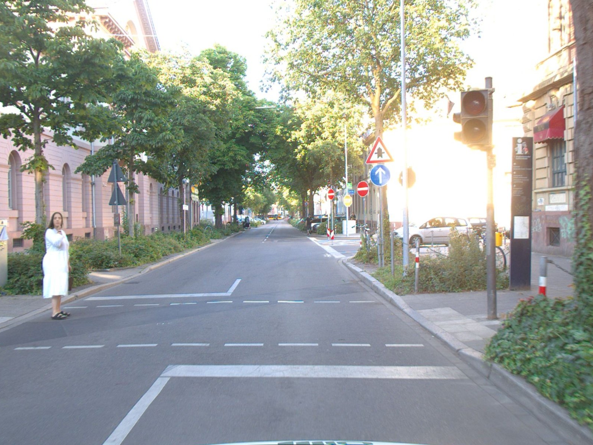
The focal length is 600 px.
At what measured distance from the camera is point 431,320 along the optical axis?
8.98 metres

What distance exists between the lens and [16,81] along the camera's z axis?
44.4 ft

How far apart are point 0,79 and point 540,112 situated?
52.6 ft

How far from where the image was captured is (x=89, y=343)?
7663 millimetres

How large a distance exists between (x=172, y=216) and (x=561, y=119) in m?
48.6

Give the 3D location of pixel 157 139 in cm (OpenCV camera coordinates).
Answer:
(-519, -293, 2231)

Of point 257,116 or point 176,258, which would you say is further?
point 257,116

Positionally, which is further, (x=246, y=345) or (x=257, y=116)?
(x=257, y=116)

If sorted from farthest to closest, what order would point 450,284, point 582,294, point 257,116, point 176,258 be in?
point 257,116, point 176,258, point 450,284, point 582,294

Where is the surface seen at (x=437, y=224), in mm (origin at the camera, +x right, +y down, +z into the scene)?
(7348, 122, 31168)

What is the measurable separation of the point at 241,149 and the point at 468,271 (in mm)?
39005

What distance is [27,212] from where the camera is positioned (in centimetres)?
2661

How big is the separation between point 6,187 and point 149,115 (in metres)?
7.52

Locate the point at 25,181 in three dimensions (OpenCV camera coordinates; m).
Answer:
(-12.03, -1.74, 26.49)

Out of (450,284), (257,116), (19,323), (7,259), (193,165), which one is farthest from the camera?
(257,116)

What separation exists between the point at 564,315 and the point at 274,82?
16.0 m

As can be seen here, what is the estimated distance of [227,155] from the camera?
49.3 m

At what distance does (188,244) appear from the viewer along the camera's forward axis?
1267 inches

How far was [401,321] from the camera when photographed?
903 cm

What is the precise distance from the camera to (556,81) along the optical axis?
1816 cm

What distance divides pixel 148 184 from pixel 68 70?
3595 centimetres

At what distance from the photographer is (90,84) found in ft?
47.0

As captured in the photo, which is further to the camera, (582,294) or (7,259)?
(7,259)
